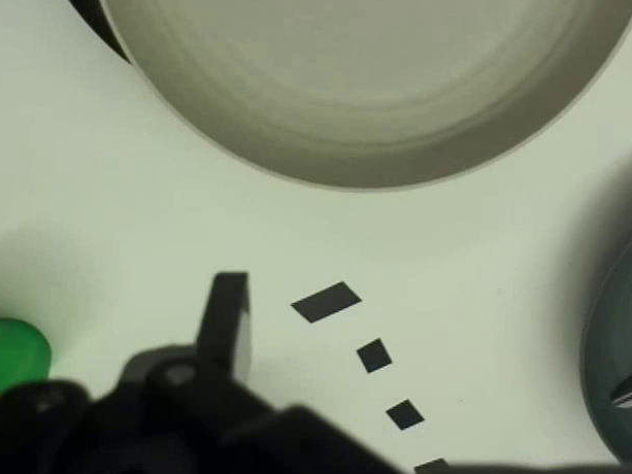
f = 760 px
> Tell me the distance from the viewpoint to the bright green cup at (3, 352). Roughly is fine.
Roughly 44 cm
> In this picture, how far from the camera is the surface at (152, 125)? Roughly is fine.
Roughly 42 cm
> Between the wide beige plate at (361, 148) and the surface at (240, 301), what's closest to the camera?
The surface at (240, 301)
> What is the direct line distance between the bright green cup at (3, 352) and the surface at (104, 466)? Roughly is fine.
Roughly 36 cm
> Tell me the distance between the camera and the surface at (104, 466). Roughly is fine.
Roughly 11 cm
